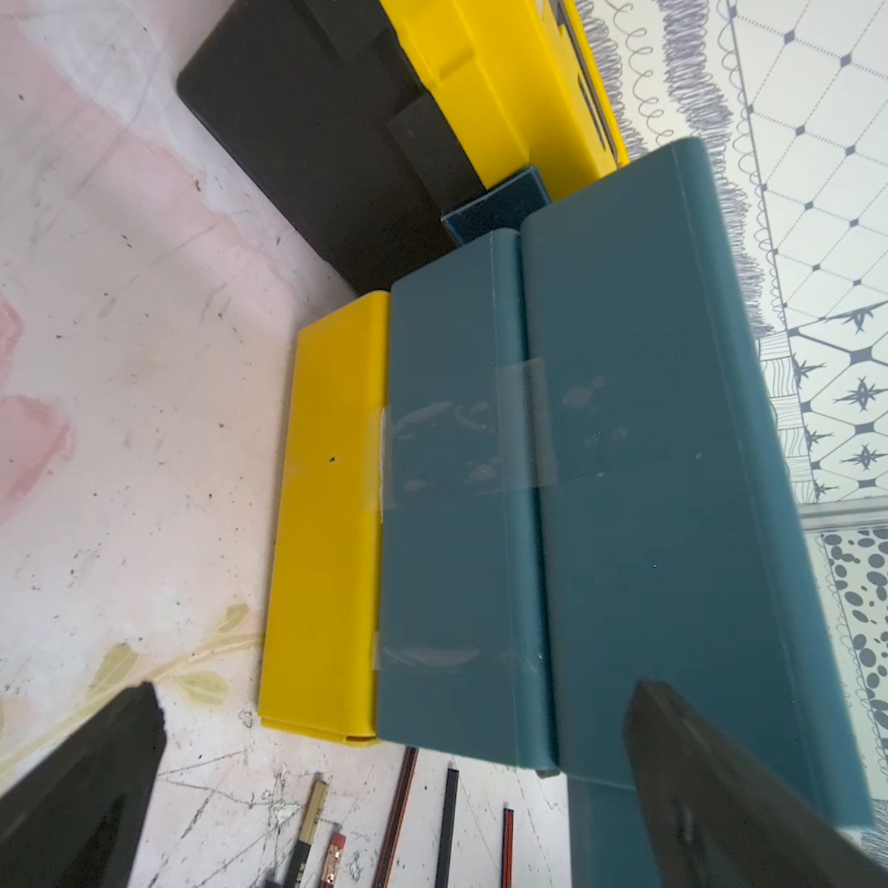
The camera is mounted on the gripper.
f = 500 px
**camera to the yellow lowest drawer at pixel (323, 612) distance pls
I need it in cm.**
23.1 cm

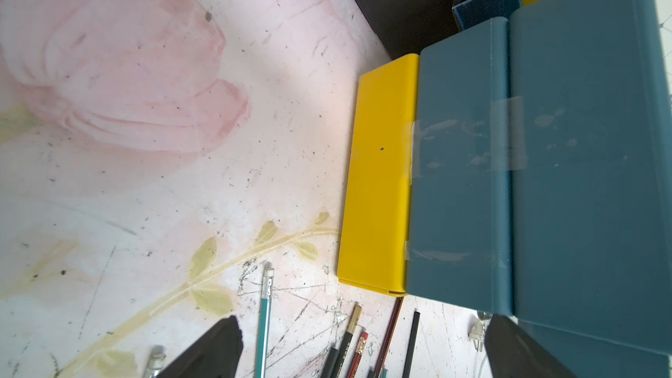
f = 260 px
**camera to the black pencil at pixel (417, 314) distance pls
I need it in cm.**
36.5 cm

